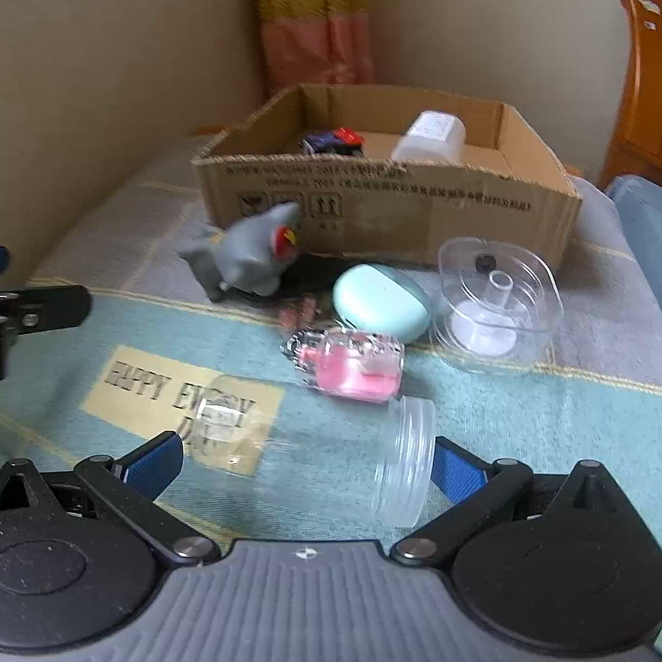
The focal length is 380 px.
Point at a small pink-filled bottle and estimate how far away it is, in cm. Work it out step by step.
Pixel: (345, 361)
Endpoints: (335, 395), (347, 328)
Size in pixels = sqrt((347 - 335)**2 + (395 - 328)**2) = 68 px
Real size ~ 3.3 cm
Depth = focal length * real size / size in pixels = 380 * 3.3 / 68 = 18.4 cm
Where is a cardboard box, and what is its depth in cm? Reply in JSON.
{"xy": [376, 208], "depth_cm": 21.8}
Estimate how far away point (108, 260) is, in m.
0.287
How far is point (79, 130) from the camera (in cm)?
34.8
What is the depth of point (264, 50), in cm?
63.0
